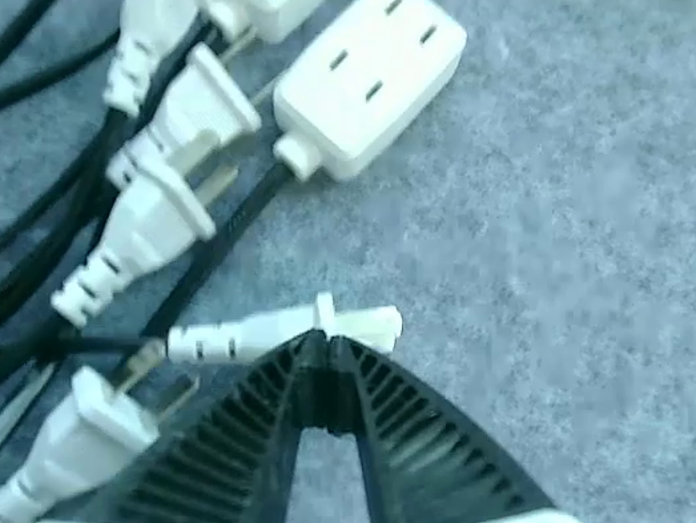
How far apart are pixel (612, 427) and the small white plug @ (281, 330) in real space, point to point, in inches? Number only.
3
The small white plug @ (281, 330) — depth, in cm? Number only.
13
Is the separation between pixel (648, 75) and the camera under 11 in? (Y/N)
Y
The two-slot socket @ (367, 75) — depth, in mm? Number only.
145
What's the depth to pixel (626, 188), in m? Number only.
0.16
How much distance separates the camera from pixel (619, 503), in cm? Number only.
15
